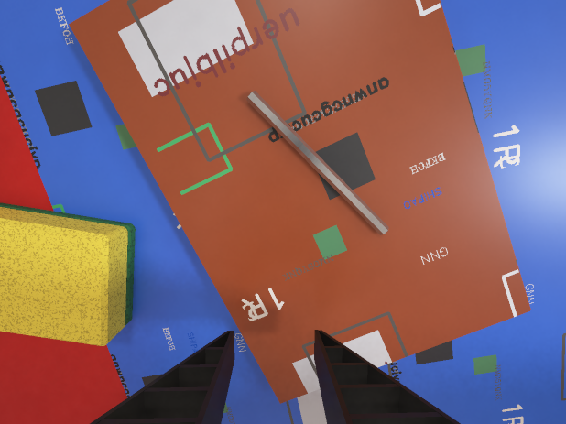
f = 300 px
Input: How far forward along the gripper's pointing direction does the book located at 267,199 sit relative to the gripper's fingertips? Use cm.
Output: about 1.5 cm
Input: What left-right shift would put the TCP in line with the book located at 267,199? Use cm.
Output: left by 0.3 cm
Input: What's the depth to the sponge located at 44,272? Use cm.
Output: about 13.1 cm
